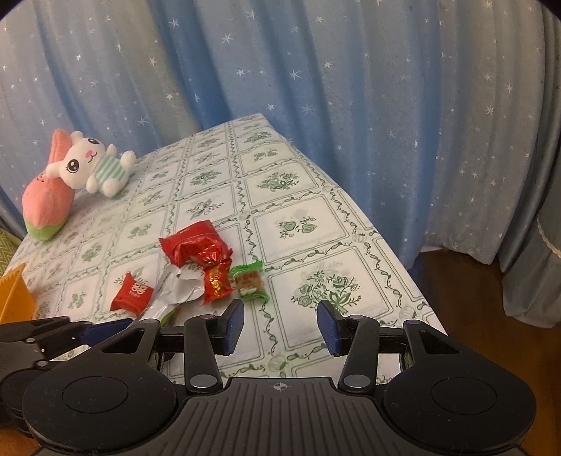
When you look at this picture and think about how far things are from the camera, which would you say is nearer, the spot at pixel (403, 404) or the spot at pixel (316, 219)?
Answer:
The spot at pixel (403, 404).
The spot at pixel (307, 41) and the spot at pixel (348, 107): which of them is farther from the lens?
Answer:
The spot at pixel (348, 107).
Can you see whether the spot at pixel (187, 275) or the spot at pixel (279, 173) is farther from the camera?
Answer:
The spot at pixel (279, 173).
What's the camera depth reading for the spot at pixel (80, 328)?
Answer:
Around 6 inches.
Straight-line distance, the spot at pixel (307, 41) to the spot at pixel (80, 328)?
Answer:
Around 28 inches.
